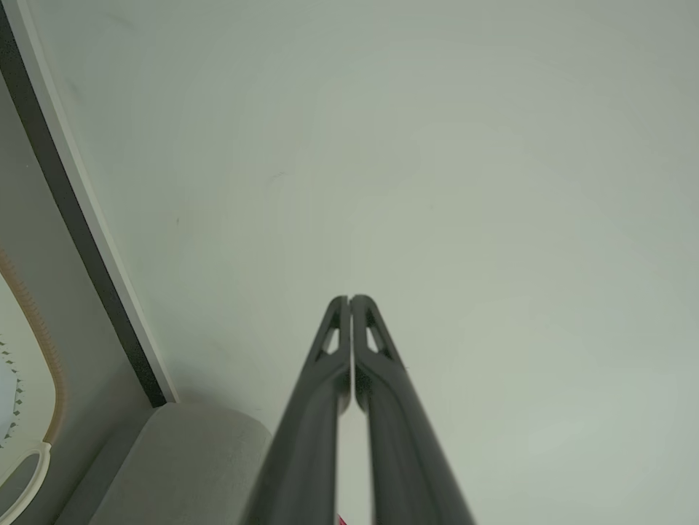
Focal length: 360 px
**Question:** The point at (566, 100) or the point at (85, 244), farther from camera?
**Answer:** The point at (85, 244)

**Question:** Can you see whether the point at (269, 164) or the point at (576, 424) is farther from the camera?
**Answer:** The point at (576, 424)

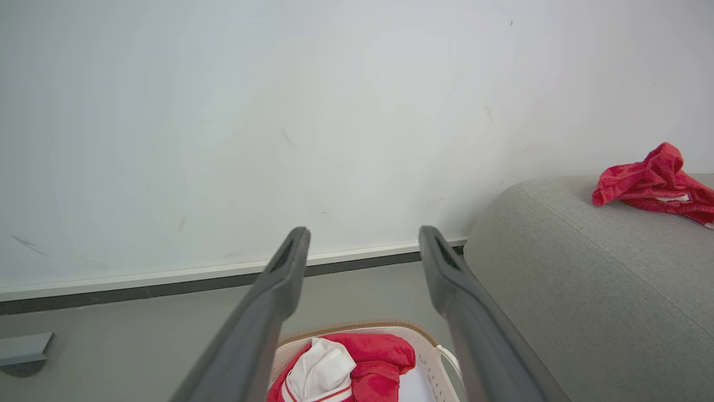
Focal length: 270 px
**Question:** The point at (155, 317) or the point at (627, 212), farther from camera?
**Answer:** The point at (155, 317)

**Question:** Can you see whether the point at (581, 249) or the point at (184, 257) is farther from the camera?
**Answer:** The point at (184, 257)

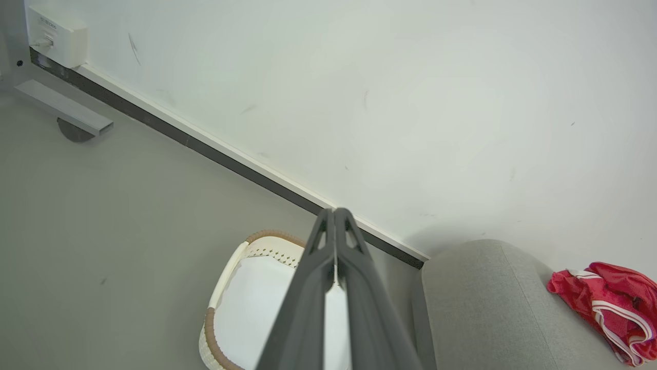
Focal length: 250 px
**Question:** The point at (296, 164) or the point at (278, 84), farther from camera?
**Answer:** The point at (296, 164)

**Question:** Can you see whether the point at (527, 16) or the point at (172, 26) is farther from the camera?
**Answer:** The point at (172, 26)

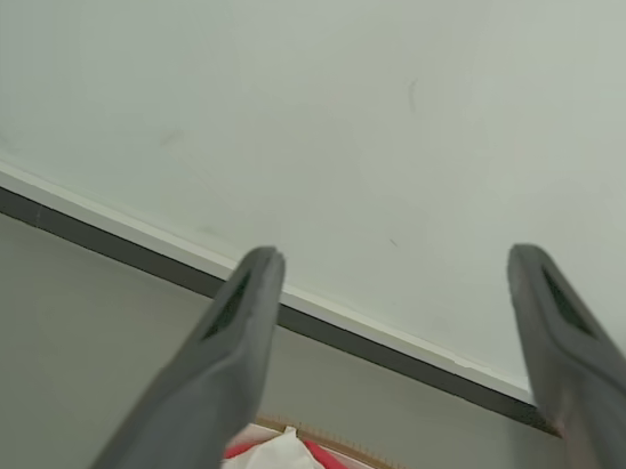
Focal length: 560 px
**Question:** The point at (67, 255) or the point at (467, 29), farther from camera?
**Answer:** The point at (67, 255)

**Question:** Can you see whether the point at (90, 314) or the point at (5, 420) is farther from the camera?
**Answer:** The point at (90, 314)

